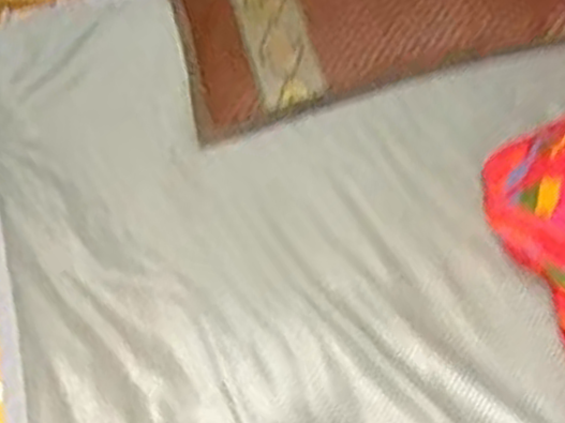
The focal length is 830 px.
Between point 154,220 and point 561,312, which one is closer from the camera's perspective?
point 561,312

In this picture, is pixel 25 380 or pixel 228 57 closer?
pixel 25 380

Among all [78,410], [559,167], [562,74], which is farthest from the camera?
[562,74]

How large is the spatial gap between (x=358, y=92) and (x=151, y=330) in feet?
1.45

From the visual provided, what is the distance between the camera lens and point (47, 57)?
1.20m

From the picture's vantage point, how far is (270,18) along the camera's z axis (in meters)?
1.16

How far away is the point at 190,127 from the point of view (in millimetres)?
1125

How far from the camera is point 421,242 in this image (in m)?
0.99

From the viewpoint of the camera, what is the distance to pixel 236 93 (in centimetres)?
112.6

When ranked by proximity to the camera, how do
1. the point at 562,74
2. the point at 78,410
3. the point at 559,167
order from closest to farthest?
1. the point at 78,410
2. the point at 559,167
3. the point at 562,74

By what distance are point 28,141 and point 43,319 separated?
0.30m

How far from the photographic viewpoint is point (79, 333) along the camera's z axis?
93.2cm

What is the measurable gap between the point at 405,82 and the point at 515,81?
0.15 meters

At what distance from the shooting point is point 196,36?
1.17 metres

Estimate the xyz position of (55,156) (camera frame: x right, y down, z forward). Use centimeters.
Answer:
(-30.4, -7.4, 113.4)

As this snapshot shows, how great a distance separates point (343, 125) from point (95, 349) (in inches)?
17.12

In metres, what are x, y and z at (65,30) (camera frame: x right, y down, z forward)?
(-0.316, -0.266, 1.228)

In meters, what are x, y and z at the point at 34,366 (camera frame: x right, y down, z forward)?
(-0.265, 0.166, 0.916)

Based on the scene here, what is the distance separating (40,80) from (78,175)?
0.17m

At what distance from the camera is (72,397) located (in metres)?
0.90

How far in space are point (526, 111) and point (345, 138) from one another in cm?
25.1

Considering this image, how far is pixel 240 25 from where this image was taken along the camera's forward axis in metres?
1.14
